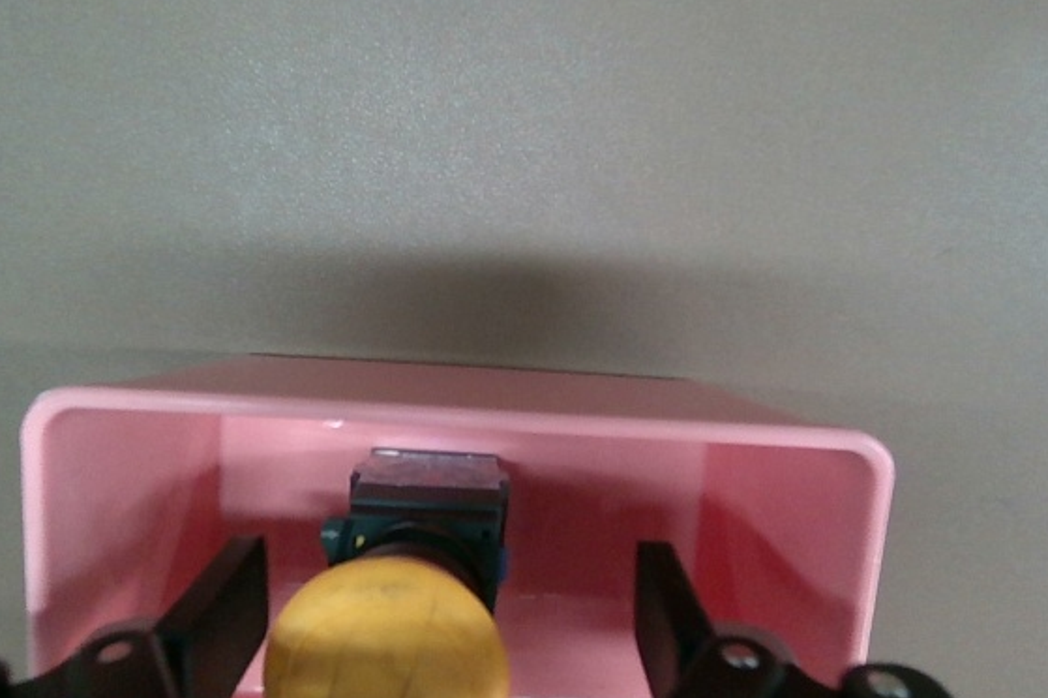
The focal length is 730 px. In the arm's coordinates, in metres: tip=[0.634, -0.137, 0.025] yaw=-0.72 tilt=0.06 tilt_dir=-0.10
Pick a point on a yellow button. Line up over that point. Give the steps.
Yellow button: at (390, 659)
Where the gripper would land: (457, 567)
Gap right in the image: about -0.009 m
Gap up in the image: about 0.012 m, after correcting for the viewing angle (in raw pixels, the point is below the landing spot)
Image right, in the arm's axes = (cos(yaw), sin(yaw)) = (cos(-0.72), sin(-0.72)) = (0.752, -0.659)
Image up, in the arm's axes = (-sin(yaw), cos(yaw)) = (0.659, 0.752)
Move = gap right * image right + gap up * image up = -0.009 * (0.752, -0.659) + 0.012 * (0.659, 0.752) = (0.001, 0.015) m
Target = tip + move = (0.634, -0.137) + (0.001, 0.015) = (0.635, -0.122) m
Distance to move = sqrt(0.001^2 + 0.015^2) = 0.015 m
Lined up already (within 0.02 m)? 0.015 < 0.02, so yes
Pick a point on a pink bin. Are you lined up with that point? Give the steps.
Pink bin: at (782, 507)
Where the gripper would land: (457, 567)
Gap right in the image: about 0.069 m
Gap up in the image: about 0.017 m
Image right, in the arm's axes = (cos(yaw), sin(yaw)) = (cos(-0.72), sin(-0.72)) = (0.752, -0.659)
Image up, in the arm's axes = (-sin(yaw), cos(yaw)) = (0.659, 0.752)
Move = gap right * image right + gap up * image up = 0.069 * (0.752, -0.659) + 0.017 * (0.659, 0.752) = (0.063, -0.033) m
Target = tip + move = (0.634, -0.137) + (0.063, -0.033) = (0.697, -0.170) m
Distance to move = sqrt(0.063^2 + (-0.033)^2) = 0.071 m
Lined up (within 0.02 m)? 0.071 >= 0.02, so no
